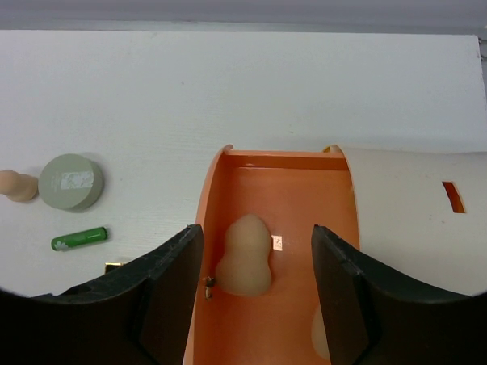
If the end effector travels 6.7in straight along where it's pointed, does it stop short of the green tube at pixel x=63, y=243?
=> No.
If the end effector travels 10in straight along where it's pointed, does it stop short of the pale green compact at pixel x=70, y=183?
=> No.
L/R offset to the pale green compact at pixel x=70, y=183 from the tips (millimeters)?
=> 243mm to the left.
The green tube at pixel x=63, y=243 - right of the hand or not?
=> No.
